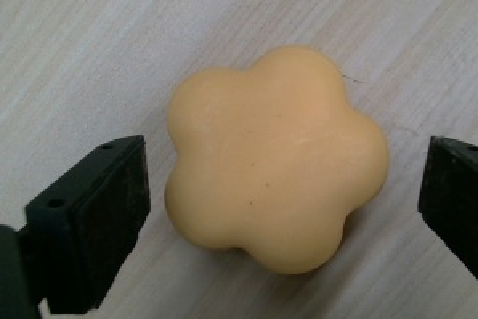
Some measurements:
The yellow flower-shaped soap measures 5.7 cm across.
